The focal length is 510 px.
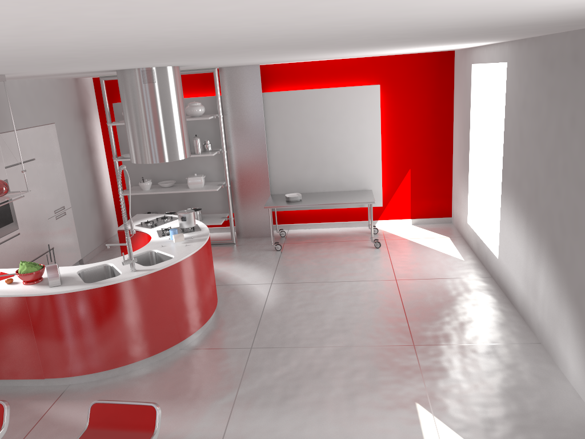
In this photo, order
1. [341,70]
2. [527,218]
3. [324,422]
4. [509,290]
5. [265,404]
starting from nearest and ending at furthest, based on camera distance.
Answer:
1. [324,422]
2. [265,404]
3. [527,218]
4. [509,290]
5. [341,70]

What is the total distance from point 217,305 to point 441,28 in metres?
4.11

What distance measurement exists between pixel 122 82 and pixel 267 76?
2.97 metres

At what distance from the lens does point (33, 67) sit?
10.9 ft

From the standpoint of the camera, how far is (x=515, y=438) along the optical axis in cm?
339

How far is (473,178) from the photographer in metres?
6.81

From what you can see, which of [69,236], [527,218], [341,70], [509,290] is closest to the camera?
[527,218]

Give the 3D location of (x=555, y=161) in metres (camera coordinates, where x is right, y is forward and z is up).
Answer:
(2.09, 4.03, 0.46)

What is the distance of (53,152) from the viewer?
6.74 metres

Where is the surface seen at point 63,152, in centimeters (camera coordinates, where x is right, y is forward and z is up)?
(-315, 696, 92)

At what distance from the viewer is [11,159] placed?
19.2 ft

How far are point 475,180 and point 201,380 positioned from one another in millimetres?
4511

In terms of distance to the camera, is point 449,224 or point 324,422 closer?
point 324,422

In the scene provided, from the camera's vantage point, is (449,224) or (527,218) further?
(449,224)

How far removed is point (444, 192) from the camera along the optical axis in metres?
7.90

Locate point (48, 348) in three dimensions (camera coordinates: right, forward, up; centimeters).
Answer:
(-204, 424, -108)

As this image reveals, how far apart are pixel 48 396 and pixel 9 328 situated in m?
0.66

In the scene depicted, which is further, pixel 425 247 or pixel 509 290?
pixel 425 247

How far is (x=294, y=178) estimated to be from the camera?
774 cm

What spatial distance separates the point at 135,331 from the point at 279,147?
398cm

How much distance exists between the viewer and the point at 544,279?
4343 mm

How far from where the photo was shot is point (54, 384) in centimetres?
439

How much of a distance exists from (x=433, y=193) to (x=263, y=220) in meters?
2.69
